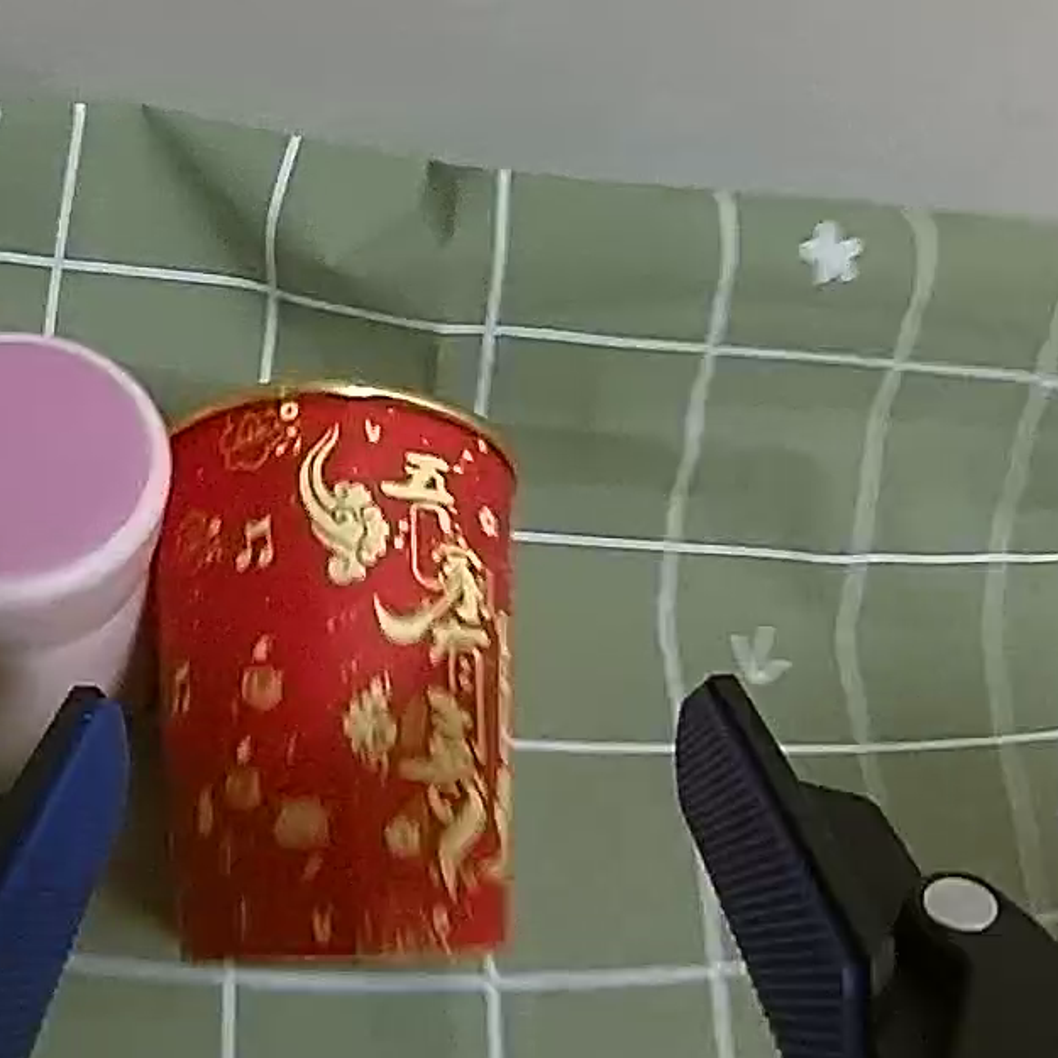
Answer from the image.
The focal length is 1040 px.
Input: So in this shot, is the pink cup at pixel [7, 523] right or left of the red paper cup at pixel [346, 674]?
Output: Left.
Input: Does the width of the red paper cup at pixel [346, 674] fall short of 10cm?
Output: Yes.
